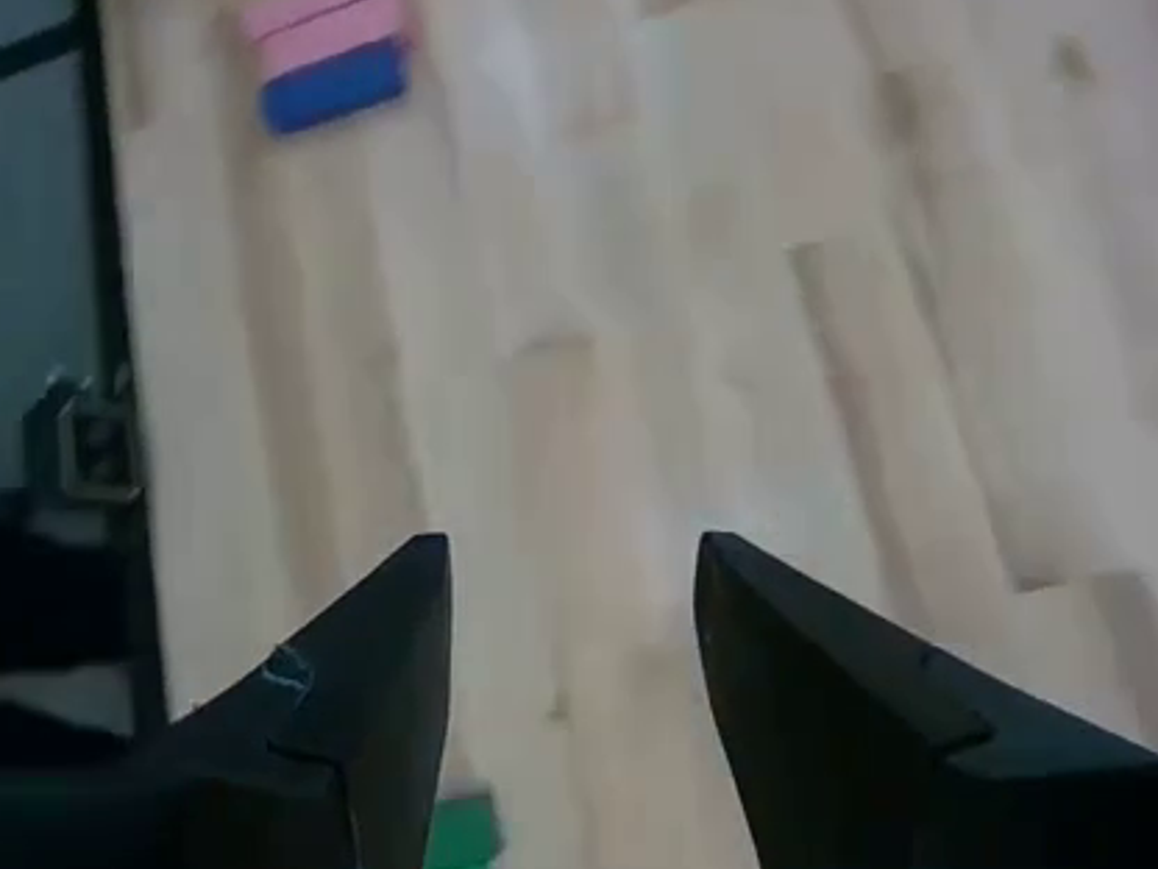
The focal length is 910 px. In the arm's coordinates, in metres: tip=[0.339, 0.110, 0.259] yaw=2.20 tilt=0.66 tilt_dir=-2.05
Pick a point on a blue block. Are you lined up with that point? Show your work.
Blue block: at (349, 82)
Spot straight below the gripper: (756, 615)
Gap right in the picture ≈ -0.177 m
Gap up in the picture ≈ 0.255 m
Picture right, in the arm's axes = (cos(yaw), sin(yaw)) = (cos(2.20), sin(2.20)) = (-0.589, 0.808)
Picture up, in the arm's axes = (-sin(yaw), cos(yaw)) = (-0.808, -0.589)
Move = gap right × picture right + gap up × picture up = -0.177 × (-0.589, 0.808) + 0.255 × (-0.808, -0.589) = (-0.102, -0.293) m
Target = tip + move = (0.339, 0.110) + (-0.102, -0.293) = (0.237, -0.183) m
Length of the move = √((-0.102)² + (-0.293)²) = 0.310 m
Lined up (within 0.02 m)? 0.310 ≥ 0.02, so no
